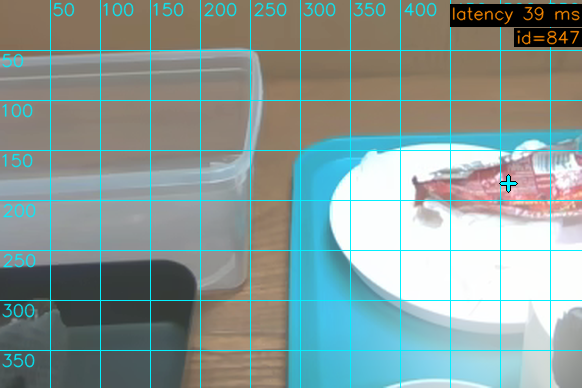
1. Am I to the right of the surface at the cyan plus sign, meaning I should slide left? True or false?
false
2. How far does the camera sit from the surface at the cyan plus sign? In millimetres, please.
345 millimetres
